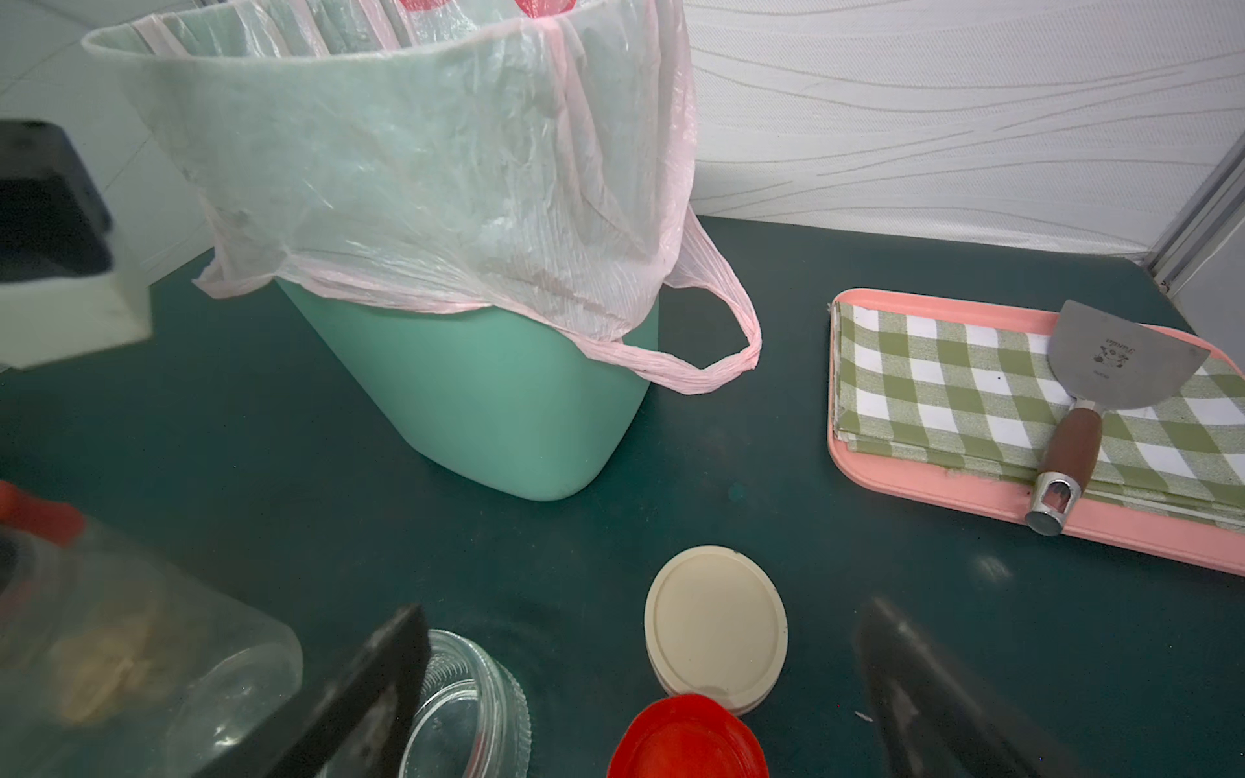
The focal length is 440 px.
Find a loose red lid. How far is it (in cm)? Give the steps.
Position in the image: (687, 741)
Endpoints: (624, 735), (754, 735)
Size in the image = 754 - 624 = 130 px
Actual size: about 6.1 cm
Depth = focal length * actual size / size in the image = 440 * 6.1 / 130 = 20.6 cm
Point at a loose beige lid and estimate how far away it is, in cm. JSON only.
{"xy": [715, 626], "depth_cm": 24.7}
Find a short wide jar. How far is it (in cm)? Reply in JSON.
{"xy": [466, 713], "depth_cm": 23.9}
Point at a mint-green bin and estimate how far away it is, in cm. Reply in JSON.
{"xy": [485, 405], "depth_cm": 24.7}
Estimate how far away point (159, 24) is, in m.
0.20
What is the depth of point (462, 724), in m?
0.24
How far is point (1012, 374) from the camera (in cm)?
36.9
